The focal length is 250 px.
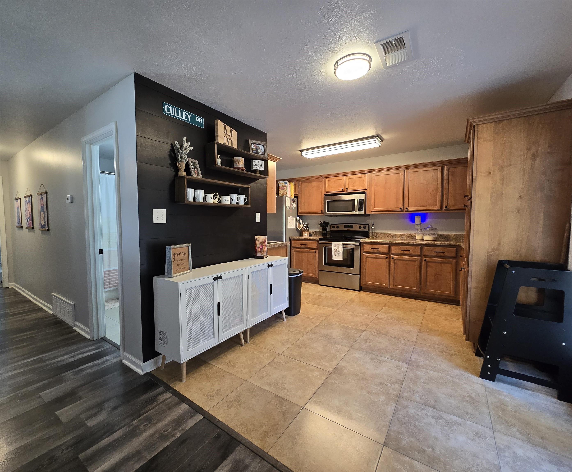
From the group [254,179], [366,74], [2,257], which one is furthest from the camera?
[2,257]

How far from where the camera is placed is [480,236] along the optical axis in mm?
2400

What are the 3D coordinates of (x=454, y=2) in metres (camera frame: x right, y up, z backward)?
(0.95, 1.32, -1.39)

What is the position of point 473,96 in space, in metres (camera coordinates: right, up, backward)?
(1.87, 1.40, -2.45)

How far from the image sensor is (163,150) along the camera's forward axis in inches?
86.8

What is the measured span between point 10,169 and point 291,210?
5.33 metres

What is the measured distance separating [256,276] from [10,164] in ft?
17.5

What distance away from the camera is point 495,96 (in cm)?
245

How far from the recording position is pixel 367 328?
3021mm

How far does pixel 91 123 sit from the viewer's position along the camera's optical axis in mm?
2510

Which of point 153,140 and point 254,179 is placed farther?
point 254,179

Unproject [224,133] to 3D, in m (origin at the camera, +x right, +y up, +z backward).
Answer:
(-0.65, 1.09, -2.59)

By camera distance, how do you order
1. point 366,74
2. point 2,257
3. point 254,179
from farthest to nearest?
point 2,257
point 254,179
point 366,74

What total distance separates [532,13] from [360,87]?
1.13 meters

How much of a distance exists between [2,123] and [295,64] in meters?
3.66

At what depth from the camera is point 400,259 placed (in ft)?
13.8

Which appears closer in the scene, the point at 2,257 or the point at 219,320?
the point at 219,320

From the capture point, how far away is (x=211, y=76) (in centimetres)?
208

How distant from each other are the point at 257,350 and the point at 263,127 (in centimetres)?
273

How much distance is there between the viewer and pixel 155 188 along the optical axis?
215 centimetres

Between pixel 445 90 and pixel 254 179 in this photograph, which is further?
pixel 254 179

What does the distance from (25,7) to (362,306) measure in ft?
14.1

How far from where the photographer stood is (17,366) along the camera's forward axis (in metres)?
2.24
